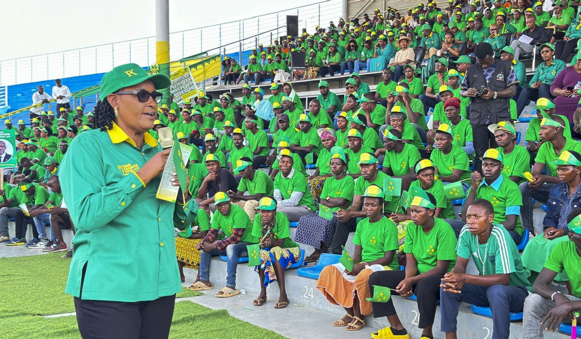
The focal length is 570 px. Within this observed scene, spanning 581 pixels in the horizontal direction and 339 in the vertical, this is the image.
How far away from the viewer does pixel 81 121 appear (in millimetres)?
16406

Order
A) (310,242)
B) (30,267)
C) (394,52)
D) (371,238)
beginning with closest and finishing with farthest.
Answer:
(371,238), (310,242), (30,267), (394,52)

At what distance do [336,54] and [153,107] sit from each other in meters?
14.3

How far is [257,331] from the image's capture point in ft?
17.3

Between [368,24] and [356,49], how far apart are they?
7.80ft

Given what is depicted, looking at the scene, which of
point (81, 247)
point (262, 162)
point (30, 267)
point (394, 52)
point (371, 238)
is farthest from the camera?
point (394, 52)

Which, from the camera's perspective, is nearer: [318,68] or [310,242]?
[310,242]

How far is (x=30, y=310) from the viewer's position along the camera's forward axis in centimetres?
596

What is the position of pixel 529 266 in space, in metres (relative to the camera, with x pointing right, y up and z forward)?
(2.00, -0.81, 4.77)

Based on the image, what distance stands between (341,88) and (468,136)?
7.32m

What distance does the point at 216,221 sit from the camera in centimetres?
747

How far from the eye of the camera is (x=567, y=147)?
6.34 m

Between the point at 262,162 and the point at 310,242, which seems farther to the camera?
the point at 262,162

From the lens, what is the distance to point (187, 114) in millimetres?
13734

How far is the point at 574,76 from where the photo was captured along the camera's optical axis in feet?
25.9

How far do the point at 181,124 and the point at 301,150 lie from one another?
497 cm

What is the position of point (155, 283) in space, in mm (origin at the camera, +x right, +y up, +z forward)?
(-499, -421, 2109)

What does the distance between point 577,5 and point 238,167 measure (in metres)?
8.14

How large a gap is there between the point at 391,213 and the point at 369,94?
5.52m

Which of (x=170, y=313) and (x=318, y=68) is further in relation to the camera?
(x=318, y=68)

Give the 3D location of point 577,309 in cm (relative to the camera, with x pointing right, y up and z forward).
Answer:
(199, -97, 394)

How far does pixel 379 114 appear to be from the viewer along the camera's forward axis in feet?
33.6

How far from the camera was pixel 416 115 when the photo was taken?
9.63 m
